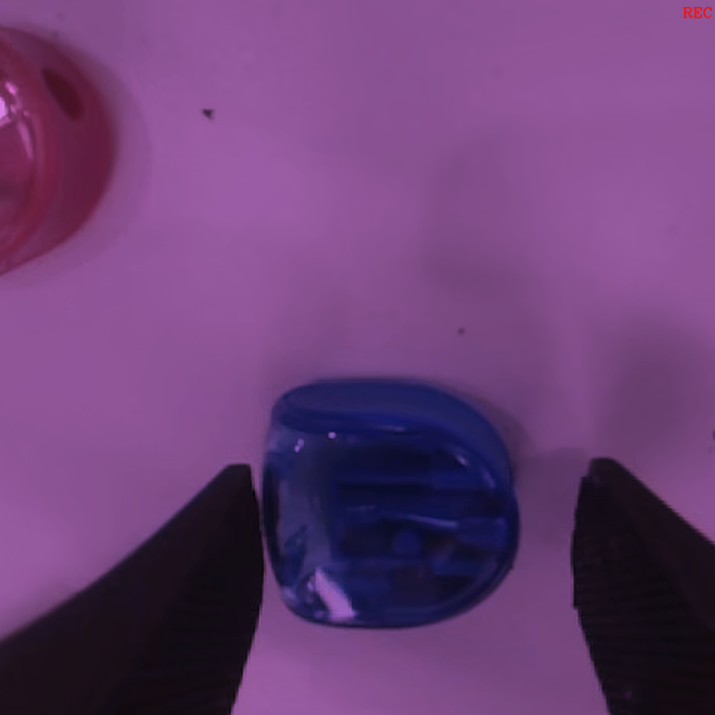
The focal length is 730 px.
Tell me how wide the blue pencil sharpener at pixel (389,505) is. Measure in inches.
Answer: I'd estimate 1.6 in.
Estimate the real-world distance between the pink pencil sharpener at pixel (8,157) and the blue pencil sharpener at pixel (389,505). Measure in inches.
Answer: Around 2.9 in, point to point.
